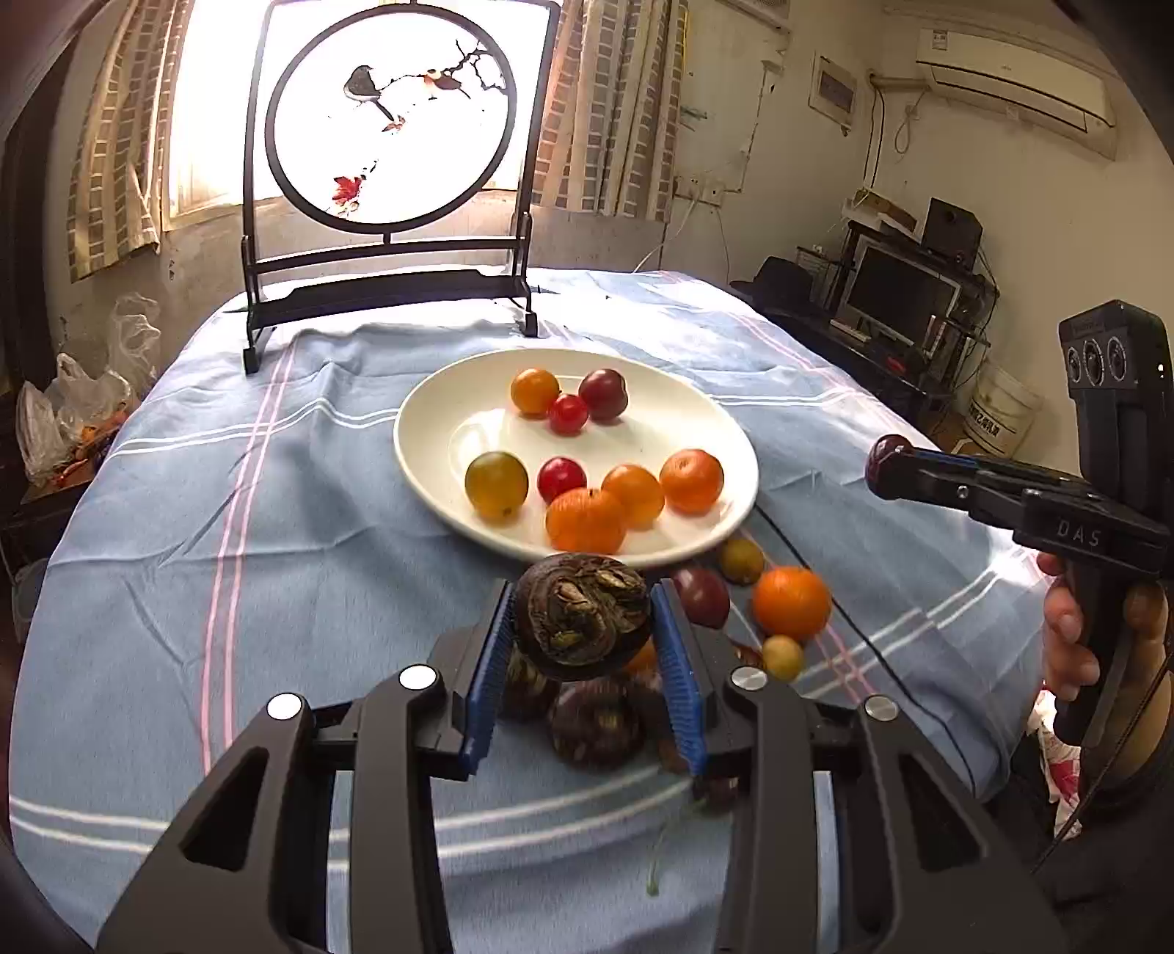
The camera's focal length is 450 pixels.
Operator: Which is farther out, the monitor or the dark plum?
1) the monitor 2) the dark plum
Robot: 1
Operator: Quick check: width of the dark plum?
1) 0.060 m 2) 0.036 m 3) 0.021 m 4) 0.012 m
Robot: 2
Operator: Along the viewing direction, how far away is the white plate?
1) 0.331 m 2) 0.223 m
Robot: 1
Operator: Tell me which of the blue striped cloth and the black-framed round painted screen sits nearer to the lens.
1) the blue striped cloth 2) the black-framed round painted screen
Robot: 1
